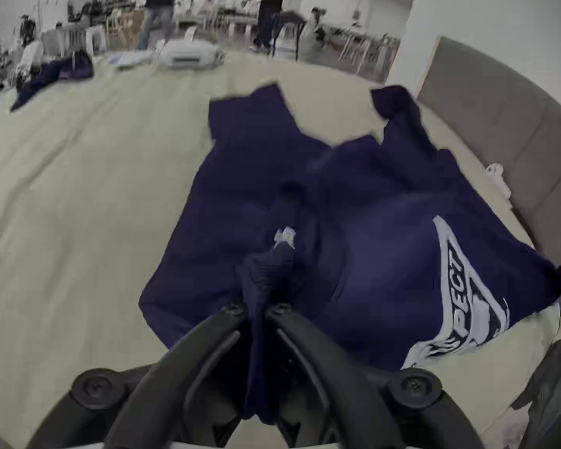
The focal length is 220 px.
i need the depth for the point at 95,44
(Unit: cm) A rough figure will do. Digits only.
209

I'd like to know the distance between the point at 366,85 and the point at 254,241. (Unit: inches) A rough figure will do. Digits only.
36

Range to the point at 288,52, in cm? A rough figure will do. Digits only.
234

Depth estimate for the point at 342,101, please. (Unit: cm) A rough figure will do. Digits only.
53

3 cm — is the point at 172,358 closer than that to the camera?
no

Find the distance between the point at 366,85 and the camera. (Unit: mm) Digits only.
774

